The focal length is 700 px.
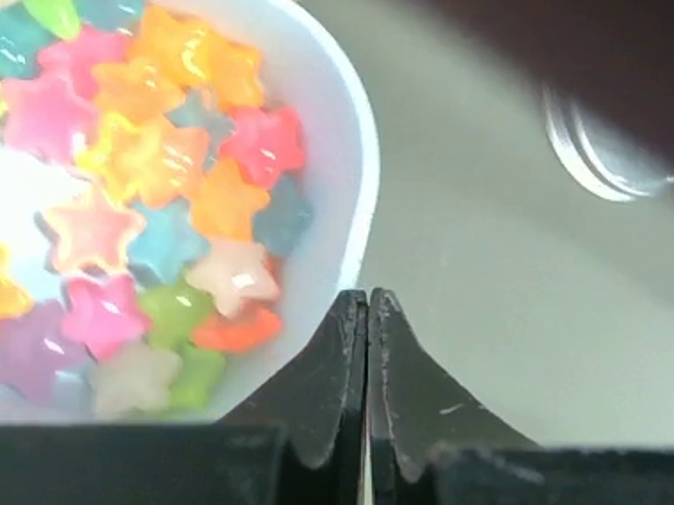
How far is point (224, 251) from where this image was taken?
0.174 metres

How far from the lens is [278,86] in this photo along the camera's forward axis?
0.183m

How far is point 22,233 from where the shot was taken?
159 millimetres

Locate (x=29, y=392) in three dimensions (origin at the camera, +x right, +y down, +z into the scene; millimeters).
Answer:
(-69, 31, 159)

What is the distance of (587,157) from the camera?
0.253m

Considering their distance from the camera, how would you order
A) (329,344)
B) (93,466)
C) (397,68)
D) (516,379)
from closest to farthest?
(93,466), (329,344), (397,68), (516,379)

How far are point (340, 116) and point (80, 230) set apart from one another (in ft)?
0.222

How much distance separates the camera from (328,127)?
17.6cm

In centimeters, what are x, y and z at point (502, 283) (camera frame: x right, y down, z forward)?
(5.8, 1.1, 24.3)

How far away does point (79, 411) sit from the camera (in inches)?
6.40

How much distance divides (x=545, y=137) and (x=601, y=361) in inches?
3.56

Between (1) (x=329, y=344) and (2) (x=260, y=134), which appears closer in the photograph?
(1) (x=329, y=344)

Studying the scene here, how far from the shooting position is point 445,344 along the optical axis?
23.0 centimetres

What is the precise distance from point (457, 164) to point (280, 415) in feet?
0.545

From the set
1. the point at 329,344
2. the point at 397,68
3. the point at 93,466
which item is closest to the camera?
the point at 93,466

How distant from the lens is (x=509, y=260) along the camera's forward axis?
0.804 feet

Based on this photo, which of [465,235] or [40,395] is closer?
[40,395]

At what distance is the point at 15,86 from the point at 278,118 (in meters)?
0.062

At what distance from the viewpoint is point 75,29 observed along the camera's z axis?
0.534ft

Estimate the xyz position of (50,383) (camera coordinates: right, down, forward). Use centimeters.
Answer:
(-6.5, 2.9, 16.0)

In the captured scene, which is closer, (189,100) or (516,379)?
(189,100)

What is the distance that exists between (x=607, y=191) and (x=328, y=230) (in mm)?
145
